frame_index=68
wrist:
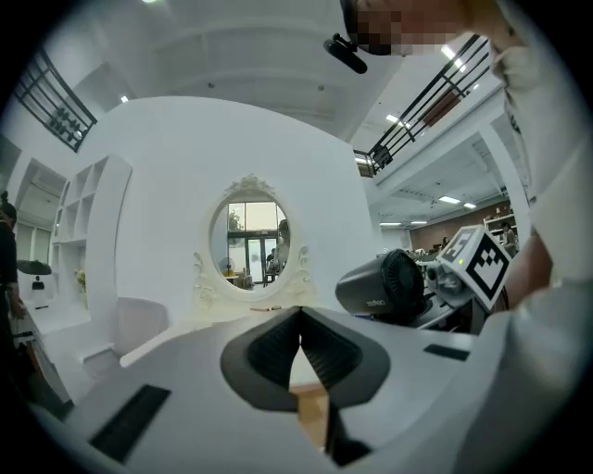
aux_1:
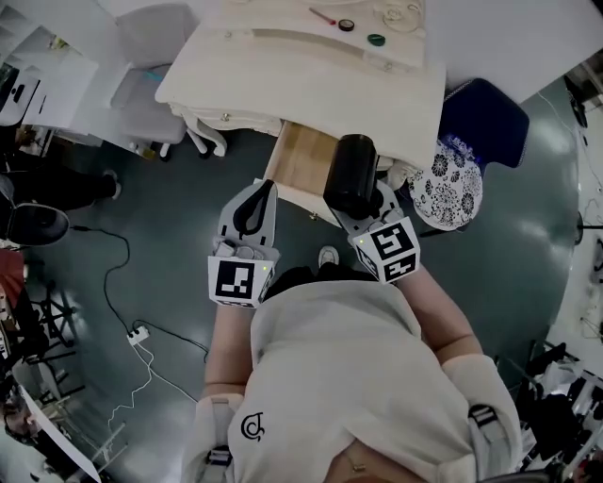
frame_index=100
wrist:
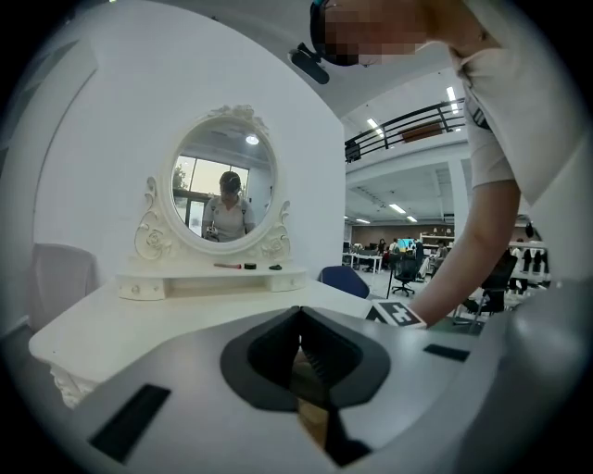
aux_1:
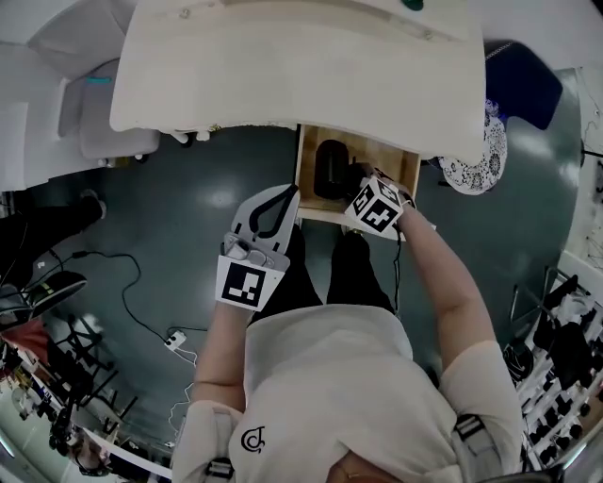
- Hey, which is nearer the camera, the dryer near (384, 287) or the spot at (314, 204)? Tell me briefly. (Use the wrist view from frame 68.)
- The closer one is the dryer near (384, 287).
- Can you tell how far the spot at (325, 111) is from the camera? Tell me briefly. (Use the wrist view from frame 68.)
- Maybe 3564 millimeters.
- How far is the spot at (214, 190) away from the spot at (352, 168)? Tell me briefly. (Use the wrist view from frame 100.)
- They're about 3122 millimeters apart.
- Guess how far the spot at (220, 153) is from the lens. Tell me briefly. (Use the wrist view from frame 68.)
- 778 millimeters.
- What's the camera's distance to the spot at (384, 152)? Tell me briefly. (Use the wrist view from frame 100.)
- Around 2187 millimeters.
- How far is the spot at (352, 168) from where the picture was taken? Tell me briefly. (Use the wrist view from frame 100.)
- About 2841 millimeters from the camera.
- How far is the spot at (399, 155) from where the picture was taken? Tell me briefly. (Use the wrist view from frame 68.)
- Its depth is about 2069 millimeters.
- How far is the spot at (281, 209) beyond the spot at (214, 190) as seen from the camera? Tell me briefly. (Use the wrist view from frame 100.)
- The spot at (281, 209) sits 139 millimeters further back.
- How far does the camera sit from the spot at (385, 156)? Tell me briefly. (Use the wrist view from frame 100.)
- About 2163 millimeters from the camera.
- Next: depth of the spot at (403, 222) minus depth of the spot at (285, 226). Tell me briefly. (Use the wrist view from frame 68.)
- Just about 3573 millimeters.
